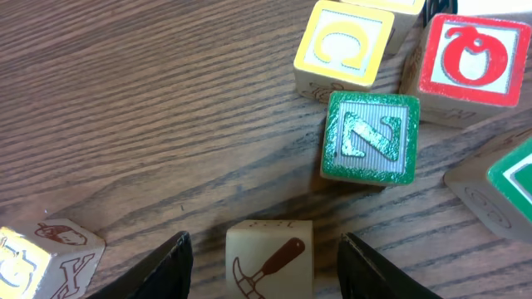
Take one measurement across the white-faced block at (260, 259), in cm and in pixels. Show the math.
Real size ≈ 3.0 cm
Endpoints: (226, 259), (312, 259)
Size in pixels = 312 − 226 = 86 px
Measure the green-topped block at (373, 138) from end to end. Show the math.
Real size ≈ 2.9 cm
Endpoints: (325, 134), (416, 142)
Size in pixels = √((416 − 325)² + (142 − 134)²) = 91 px
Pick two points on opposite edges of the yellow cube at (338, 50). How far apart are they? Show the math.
Real size ≈ 3.0 cm
Endpoints: (302, 39), (379, 64)
Size in pixels = √((379 − 302)² + (64 − 39)²) = 81 px
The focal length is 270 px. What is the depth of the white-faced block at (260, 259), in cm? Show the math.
Distance from the camera = focal length × real size ÷ size in pixels = 270 × 3.0 ÷ 86 = 9.4 cm
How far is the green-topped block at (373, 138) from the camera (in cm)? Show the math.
Distance from the camera = focal length × real size ÷ size in pixels = 270 × 2.9 ÷ 91 = 8.6 cm
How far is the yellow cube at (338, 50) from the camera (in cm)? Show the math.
Distance from the camera = focal length × real size ÷ size in pixels = 270 × 3.0 ÷ 81 = 10.0 cm
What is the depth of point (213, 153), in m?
0.134
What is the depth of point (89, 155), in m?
0.148
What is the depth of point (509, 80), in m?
0.085
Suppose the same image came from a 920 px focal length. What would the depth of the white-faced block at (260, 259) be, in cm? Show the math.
Distance from the camera = focal length × real size ÷ size in pixels = 920 × 3.0 ÷ 86 = 32.1 cm
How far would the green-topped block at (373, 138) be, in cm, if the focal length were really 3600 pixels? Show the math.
Distance from the camera = focal length × real size ÷ size in pixels = 3600 × 2.9 ÷ 91 = 114.7 cm
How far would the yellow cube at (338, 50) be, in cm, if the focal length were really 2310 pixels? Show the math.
Distance from the camera = focal length × real size ÷ size in pixels = 2310 × 3.0 ÷ 81 = 85.6 cm
